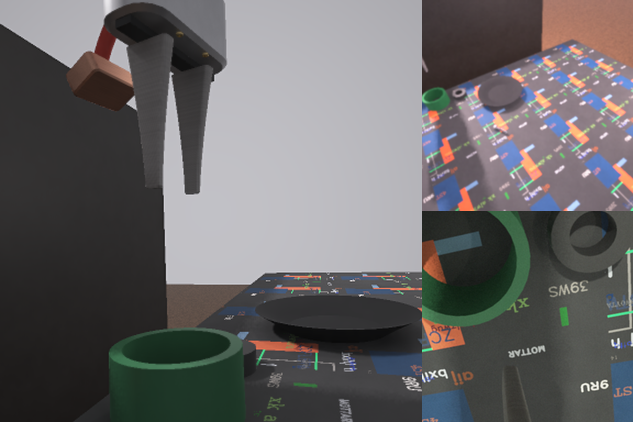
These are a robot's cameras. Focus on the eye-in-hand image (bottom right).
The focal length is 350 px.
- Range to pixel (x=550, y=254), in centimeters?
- approximately 26.7 centimeters
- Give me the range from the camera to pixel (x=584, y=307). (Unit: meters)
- approximately 0.293 meters
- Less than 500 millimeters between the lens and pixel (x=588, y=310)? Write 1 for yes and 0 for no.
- 1
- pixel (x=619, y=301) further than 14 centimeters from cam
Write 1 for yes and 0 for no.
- 1
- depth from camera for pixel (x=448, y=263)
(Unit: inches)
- approximately 10.3 inches
